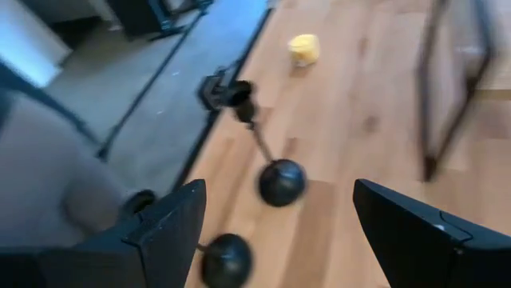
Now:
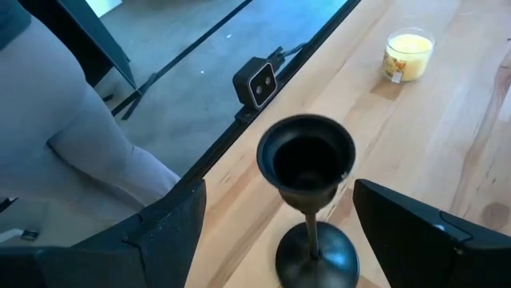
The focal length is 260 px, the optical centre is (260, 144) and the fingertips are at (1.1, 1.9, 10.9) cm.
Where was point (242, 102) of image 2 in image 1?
[208, 109]
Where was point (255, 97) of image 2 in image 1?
[214, 102]
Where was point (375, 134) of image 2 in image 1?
[298, 101]
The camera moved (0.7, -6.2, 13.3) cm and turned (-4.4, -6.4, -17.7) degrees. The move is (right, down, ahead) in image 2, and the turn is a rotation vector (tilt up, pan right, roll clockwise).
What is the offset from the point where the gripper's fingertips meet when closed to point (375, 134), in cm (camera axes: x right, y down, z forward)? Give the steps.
Match in image 1: (298, 101)
Lens distortion: small
With the camera's turn undone = (298, 101) rotated by (4.4, 6.4, 17.7) degrees = (344, 98)
Disparity in y = 98 - 134 = -36 px
Pixels from centre = 98 - 144 = -46 px
Depth = (focal length × move down - pixels from centre × move ahead) / disparity = (260 × (-6.2) - (-46) × 13.3) / (-36) = (-1612 - (-611.8)) / (-36) = -1000.2 / (-36) = 27.8 cm
Right of the camera = (x - centre x) × depth / focal length = (375 - 260) × 27.8 / 260 = 12.3 cm
Down from the camera = (y - centre y) × depth / focal length = (134 - 144) × 27.8 / 260 = -1.1 cm
From the fingertips = (right, down, depth) - fingertips = (12.3, -1.1, 27.8) - (1.1, 1.9, 10.9) = (11.2, -3.0, 16.9) cm
Would closing now pinch that exact spot? no
